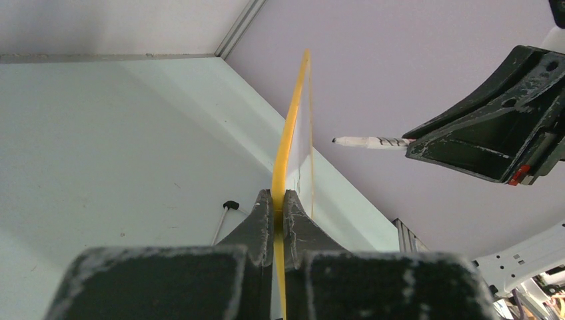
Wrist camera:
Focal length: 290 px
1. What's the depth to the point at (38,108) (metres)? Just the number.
0.330
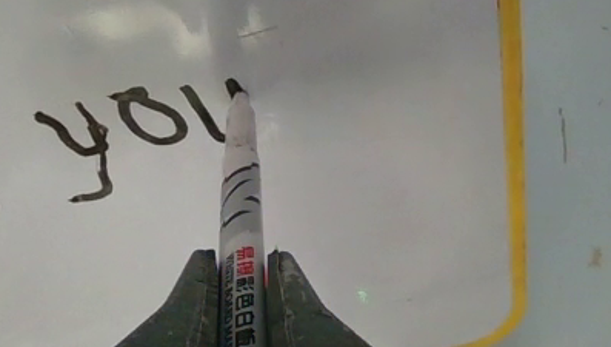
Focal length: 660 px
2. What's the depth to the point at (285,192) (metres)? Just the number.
0.215
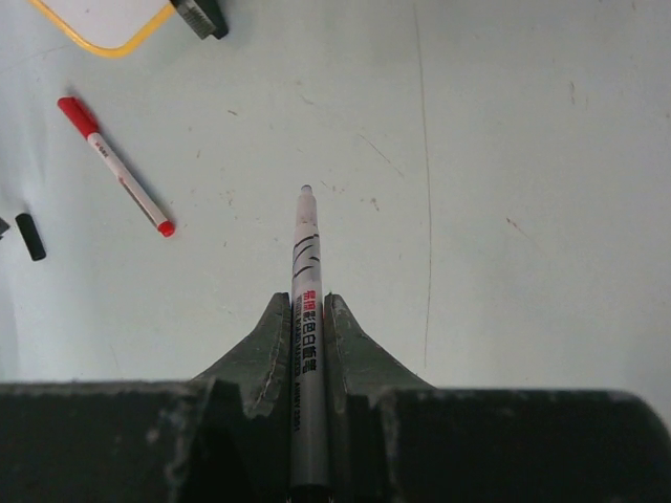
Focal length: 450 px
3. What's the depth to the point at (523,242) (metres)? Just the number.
0.219
